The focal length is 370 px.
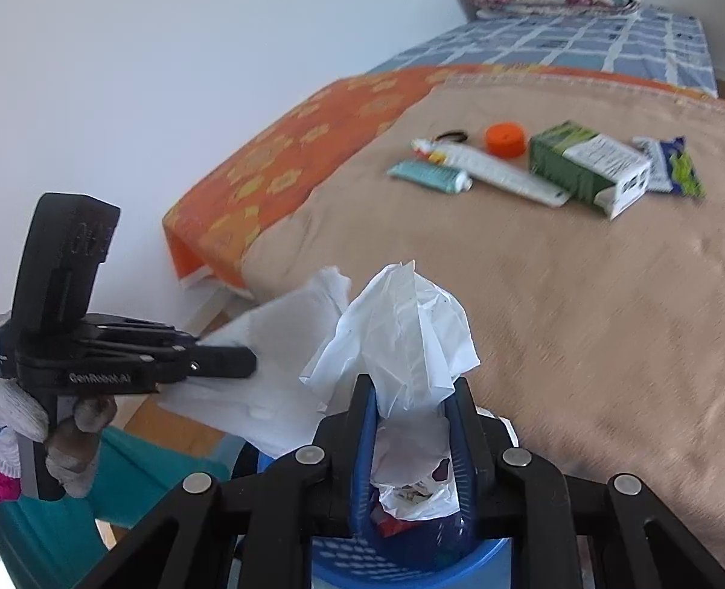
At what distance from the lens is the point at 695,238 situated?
216 mm

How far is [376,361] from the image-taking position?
0.120 m

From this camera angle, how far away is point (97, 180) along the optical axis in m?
0.665

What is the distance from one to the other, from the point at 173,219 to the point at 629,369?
0.844m

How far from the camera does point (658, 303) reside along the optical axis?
0.670 ft

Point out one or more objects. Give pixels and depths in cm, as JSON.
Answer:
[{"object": "teal tube", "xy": [431, 175], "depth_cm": 38.5}, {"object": "beige blanket", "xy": [645, 321], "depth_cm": 20.3}, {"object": "green-and-white carton", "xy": [585, 165], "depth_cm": 25.7}, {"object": "green packet", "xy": [672, 166], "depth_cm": 25.2}, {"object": "white tube", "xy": [512, 177], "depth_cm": 32.8}, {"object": "orange lid", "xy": [504, 139], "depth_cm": 36.1}]

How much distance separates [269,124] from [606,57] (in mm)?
870

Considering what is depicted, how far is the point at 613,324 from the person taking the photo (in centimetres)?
21.3

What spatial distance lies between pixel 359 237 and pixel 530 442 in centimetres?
25.8

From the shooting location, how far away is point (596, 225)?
0.267 m

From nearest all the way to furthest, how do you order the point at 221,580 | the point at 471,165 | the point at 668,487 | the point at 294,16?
the point at 221,580
the point at 668,487
the point at 471,165
the point at 294,16

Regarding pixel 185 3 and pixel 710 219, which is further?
pixel 185 3

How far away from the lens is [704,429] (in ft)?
0.471

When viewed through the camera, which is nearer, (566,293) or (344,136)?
(566,293)

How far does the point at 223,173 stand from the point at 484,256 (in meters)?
0.694

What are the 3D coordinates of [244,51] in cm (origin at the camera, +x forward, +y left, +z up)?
(77.7, 32.4, 61.9)

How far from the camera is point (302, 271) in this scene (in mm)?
388

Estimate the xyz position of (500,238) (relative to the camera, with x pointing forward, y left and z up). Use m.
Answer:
(0.303, -0.118, 0.048)
